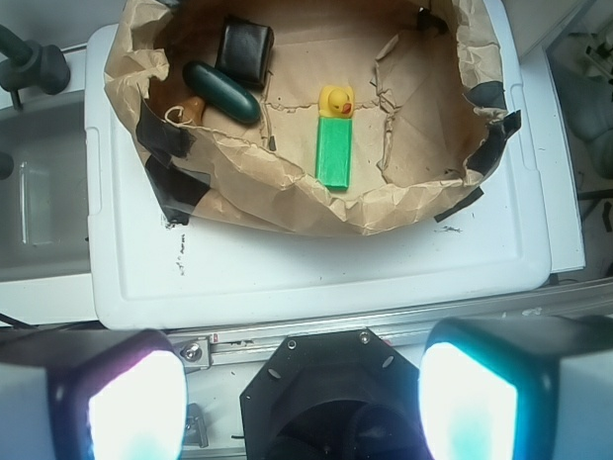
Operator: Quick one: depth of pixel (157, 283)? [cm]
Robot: Along the camera's viewing axis, pixel (157, 283) is 28.6 cm out.
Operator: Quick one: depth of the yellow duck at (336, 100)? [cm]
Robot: Along the camera's viewing axis, the yellow duck at (336, 100) is 27.6 cm out.
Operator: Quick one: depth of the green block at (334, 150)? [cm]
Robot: Along the camera's viewing axis, the green block at (334, 150) is 28.3 cm out.
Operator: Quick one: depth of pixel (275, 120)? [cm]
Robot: Along the camera's viewing axis, pixel (275, 120) is 29.7 cm out.
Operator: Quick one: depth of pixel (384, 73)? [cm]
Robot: Along the camera's viewing axis, pixel (384, 73) is 29.7 cm out.
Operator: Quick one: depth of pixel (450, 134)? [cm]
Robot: Along the camera's viewing axis, pixel (450, 134) is 28.7 cm out.
